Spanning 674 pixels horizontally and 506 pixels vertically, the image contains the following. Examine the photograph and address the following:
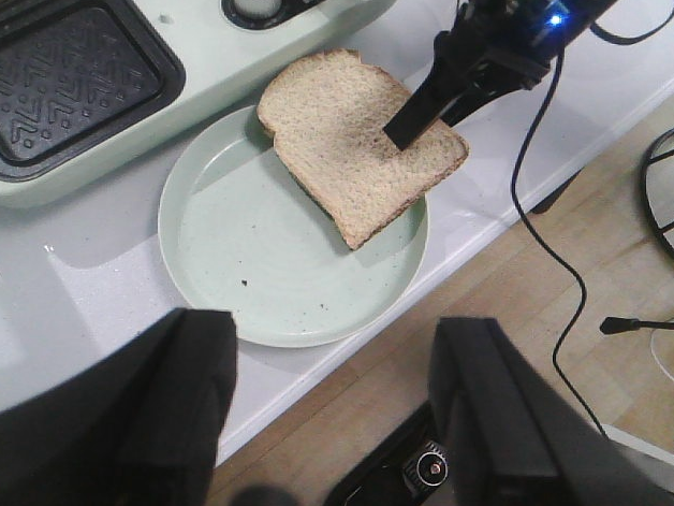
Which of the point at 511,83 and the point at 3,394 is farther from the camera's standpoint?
the point at 3,394

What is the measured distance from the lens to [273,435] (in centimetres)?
104.9

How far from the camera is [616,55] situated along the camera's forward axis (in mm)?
447

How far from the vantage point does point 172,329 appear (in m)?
0.103

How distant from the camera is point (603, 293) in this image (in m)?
1.173

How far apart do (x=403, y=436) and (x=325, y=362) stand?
0.748 metres

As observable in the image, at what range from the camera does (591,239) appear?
1217 mm

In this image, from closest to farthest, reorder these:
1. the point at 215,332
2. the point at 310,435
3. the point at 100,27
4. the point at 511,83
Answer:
the point at 215,332 < the point at 511,83 < the point at 100,27 < the point at 310,435

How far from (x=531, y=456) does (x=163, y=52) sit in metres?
0.354

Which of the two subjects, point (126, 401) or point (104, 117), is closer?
point (126, 401)

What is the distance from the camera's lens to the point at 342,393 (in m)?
1.080

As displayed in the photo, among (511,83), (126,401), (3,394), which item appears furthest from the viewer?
(3,394)

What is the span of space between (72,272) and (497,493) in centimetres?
35.1

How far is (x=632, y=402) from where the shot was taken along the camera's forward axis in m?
1.101

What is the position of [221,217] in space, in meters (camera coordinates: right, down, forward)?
(-0.082, -0.025, 0.374)

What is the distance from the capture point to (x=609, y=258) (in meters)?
1.202

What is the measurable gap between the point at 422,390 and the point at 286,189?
0.803 metres

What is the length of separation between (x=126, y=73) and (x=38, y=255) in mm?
137

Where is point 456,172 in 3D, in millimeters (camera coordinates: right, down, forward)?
(92, -62, 403)

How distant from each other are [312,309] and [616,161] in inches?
47.15

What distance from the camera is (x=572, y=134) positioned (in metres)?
0.417

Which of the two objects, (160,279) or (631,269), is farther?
(631,269)

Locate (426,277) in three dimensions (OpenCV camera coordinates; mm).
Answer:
(63, 17, 372)
